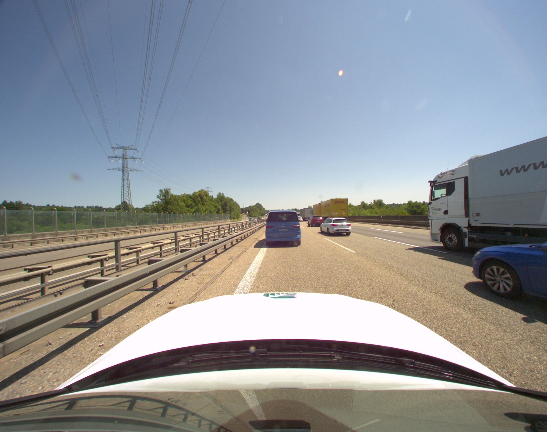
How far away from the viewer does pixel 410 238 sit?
42.7 feet

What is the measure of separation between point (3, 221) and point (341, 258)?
28645mm

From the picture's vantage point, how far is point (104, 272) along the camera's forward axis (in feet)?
20.2

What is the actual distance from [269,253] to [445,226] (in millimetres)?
8063

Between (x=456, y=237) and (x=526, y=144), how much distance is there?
3.87m

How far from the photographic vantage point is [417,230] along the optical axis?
19.4 meters

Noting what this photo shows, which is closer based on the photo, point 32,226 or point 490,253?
point 490,253

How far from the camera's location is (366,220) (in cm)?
3952

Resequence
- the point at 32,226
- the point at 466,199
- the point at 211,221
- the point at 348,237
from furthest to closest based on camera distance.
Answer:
the point at 211,221, the point at 32,226, the point at 348,237, the point at 466,199

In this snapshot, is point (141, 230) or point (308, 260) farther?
point (141, 230)

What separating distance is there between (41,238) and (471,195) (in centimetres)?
3361

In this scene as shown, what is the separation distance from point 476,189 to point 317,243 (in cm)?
690

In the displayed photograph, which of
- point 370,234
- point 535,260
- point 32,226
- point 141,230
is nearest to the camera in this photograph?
point 535,260

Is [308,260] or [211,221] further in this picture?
[211,221]

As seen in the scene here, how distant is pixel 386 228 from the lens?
77.5 ft

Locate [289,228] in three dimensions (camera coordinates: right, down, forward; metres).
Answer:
(0.60, 0.68, 10.44)

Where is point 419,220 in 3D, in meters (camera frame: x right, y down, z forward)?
(16.98, 0.69, 24.53)

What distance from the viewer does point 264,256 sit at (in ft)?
25.7

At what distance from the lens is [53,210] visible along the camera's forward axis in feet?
72.4

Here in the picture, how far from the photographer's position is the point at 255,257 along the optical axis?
7.66 m

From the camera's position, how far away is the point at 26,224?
777 inches

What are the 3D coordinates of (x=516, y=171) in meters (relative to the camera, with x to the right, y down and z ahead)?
(7.35, -1.31, 6.29)

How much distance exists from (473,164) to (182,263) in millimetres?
10310
